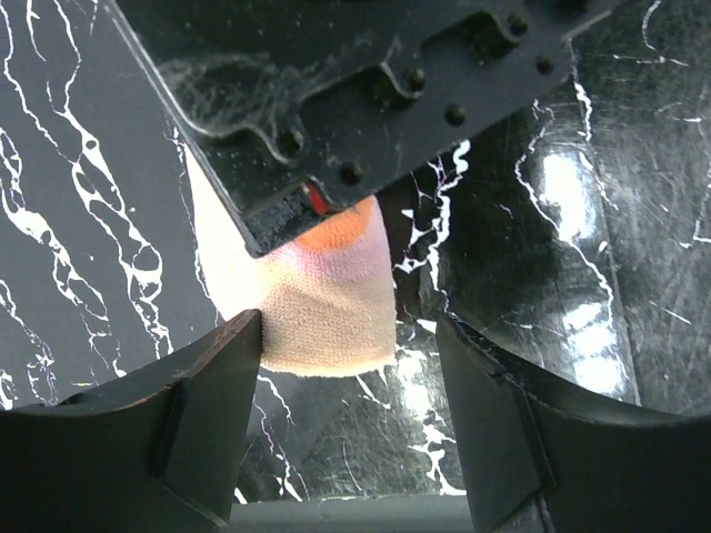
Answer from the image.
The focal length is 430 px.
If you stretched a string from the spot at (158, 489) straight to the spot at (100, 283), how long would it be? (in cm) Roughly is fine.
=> About 19 cm.
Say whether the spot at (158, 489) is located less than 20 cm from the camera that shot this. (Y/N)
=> Y
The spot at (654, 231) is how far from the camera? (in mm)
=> The depth is 147 mm.
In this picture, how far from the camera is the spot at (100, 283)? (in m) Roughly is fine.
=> Its depth is about 0.23 m.
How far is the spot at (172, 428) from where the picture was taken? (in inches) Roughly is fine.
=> 3 in from the camera.
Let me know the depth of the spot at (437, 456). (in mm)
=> 190 mm or so.
